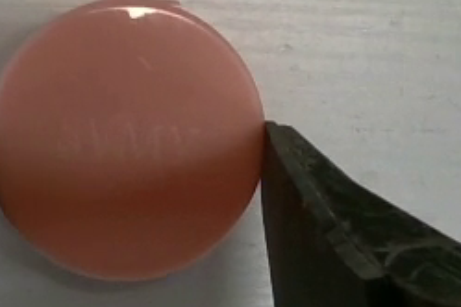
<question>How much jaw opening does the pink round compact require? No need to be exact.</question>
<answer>5 cm</answer>
